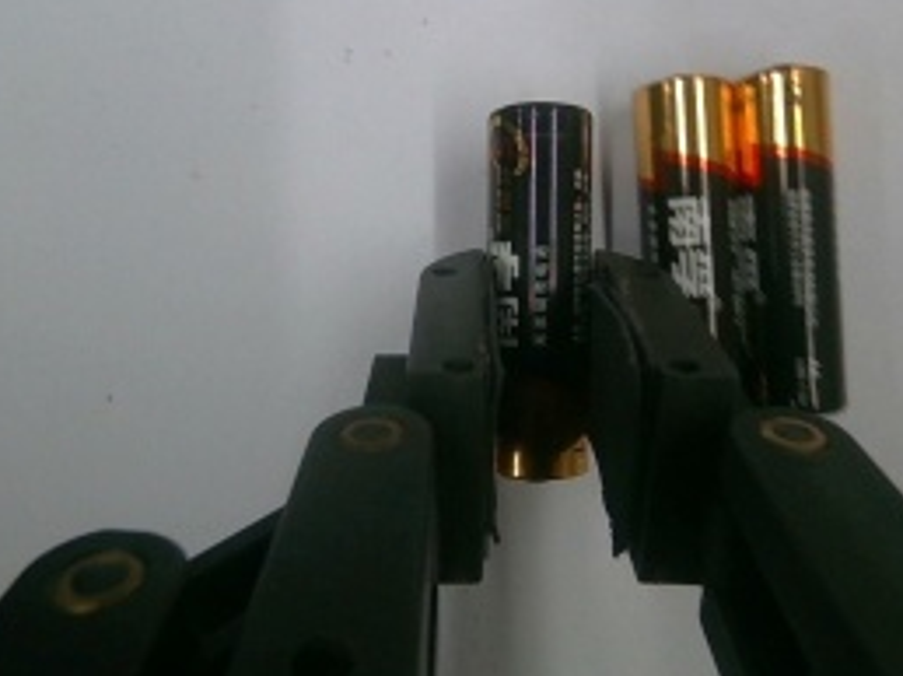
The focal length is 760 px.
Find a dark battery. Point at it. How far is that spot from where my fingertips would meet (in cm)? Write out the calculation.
Where the fingertips would meet: at (538, 341), depth ≈ 11.2 cm
Dark battery: at (785, 92), depth ≈ 10.7 cm
Ahead = object depth − fingertip depth = 10.7 − 11.2 = -0.5 cm
Right of the fingertips ≈ 3.5 cm
Down from the fingertips ≈ -3.5 cm
Distance = √(ahead² + right² + down²) = √((-0.5)² + 3.5² + (-3.5)²) = 5.0 cm
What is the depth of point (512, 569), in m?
0.120
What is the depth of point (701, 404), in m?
0.075
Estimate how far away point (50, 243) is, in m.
0.120
